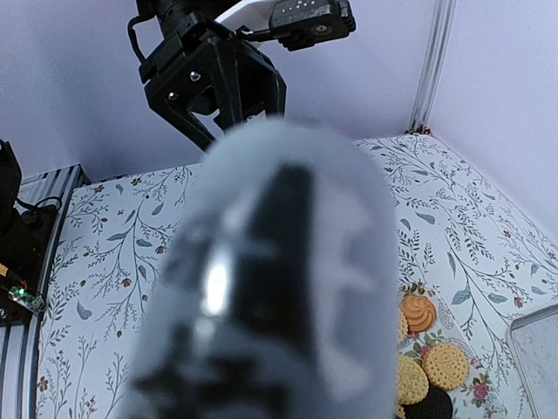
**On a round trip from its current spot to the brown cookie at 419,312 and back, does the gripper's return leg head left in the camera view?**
yes

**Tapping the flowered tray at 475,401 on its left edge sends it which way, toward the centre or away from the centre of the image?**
away from the centre

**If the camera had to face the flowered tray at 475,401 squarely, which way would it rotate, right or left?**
right

